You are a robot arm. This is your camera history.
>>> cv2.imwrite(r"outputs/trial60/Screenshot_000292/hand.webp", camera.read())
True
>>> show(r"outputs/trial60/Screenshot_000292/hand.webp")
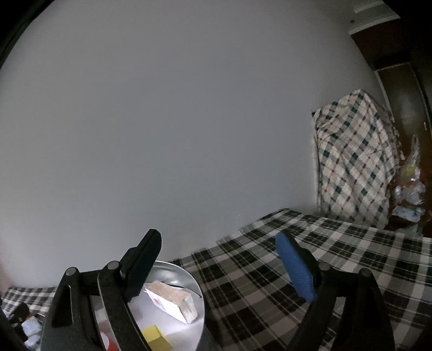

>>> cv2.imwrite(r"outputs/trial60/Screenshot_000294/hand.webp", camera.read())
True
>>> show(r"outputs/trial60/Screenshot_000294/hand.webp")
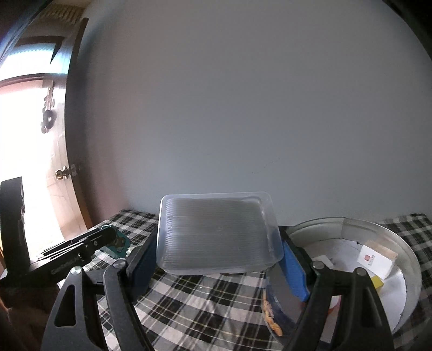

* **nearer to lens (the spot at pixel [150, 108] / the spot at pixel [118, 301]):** The spot at pixel [118, 301]
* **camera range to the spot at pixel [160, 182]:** 50.4 cm
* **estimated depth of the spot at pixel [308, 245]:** 28.4 cm
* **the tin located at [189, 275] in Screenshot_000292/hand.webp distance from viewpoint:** 19.5 cm
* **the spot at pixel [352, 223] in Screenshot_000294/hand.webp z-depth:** 24.7 cm
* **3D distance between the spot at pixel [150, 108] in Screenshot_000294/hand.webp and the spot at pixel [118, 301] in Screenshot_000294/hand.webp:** 52.0 cm
